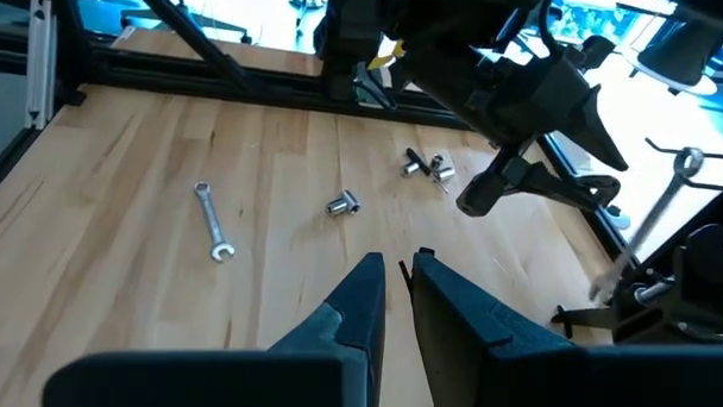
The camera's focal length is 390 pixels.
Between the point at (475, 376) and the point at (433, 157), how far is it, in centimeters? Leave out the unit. 51.1
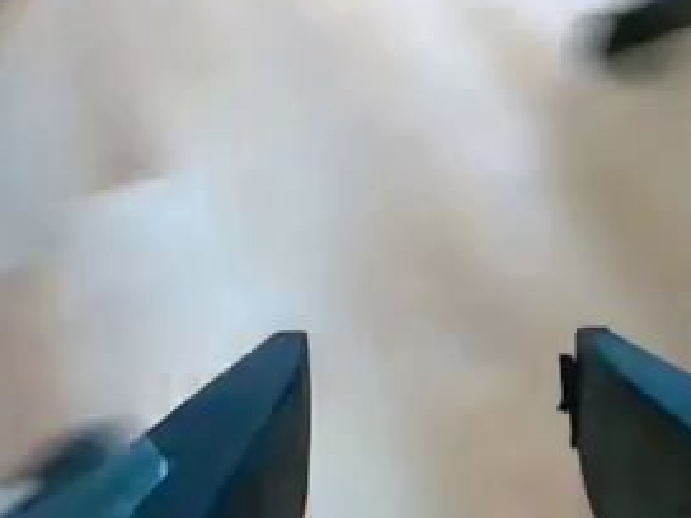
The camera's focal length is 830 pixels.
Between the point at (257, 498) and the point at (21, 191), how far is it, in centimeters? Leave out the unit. 26.2
